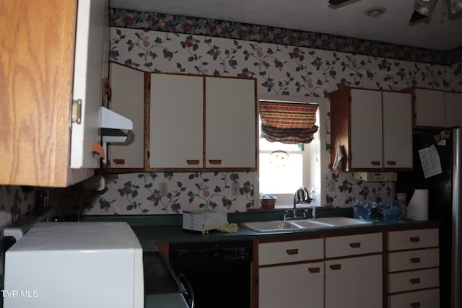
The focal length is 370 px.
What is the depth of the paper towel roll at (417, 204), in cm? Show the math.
Edges: (417, 189), (417, 220)
Real size: about 29.2 cm
Apparent size = 220 - 189 = 31 px
Depth = focal length * real size / apparent size = 370 * 29.2 / 31 = 348.5 cm
